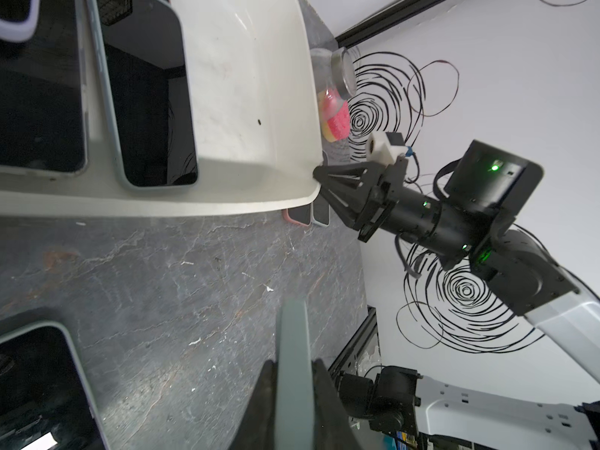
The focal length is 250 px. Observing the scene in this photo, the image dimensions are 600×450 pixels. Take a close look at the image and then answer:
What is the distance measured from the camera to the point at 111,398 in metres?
0.179

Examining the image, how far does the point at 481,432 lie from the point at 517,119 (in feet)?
1.869

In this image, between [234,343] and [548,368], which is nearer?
[234,343]

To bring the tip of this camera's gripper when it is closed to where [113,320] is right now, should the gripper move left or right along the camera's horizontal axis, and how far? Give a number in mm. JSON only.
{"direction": "left", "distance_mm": 139}

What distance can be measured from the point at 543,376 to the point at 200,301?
2.487ft

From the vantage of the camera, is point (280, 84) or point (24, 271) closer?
point (24, 271)

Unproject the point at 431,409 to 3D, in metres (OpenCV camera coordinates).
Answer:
(0.196, 0.257, 0.378)

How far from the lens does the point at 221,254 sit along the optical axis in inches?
11.06

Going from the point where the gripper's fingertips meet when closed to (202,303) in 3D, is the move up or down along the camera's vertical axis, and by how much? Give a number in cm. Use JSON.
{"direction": "down", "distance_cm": 2.5}

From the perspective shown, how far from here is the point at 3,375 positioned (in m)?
0.133

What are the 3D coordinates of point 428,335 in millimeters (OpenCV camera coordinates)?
(341, 277, 682)

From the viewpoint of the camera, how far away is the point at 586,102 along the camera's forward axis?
0.508 meters

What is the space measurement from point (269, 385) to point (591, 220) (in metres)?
0.737

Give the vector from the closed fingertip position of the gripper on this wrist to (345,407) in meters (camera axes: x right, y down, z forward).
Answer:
(0.084, 0.253, 0.353)

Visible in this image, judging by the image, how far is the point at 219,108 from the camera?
0.288 meters

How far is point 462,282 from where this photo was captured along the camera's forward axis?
632 mm

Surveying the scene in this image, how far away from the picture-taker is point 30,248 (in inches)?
6.00

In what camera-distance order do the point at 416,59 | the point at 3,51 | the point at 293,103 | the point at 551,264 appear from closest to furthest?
the point at 3,51
the point at 551,264
the point at 293,103
the point at 416,59

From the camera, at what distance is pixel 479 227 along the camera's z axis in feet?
0.937

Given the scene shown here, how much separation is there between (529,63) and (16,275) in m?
0.837

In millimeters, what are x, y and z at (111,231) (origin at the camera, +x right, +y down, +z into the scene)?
(-147, 5, 191)

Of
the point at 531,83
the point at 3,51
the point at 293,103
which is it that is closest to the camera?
the point at 3,51

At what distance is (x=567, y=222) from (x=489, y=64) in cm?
35.6

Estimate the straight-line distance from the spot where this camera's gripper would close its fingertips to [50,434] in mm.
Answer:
171

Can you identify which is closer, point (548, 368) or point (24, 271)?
point (24, 271)

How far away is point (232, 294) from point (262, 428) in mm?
242

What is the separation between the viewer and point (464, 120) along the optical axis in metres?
0.609
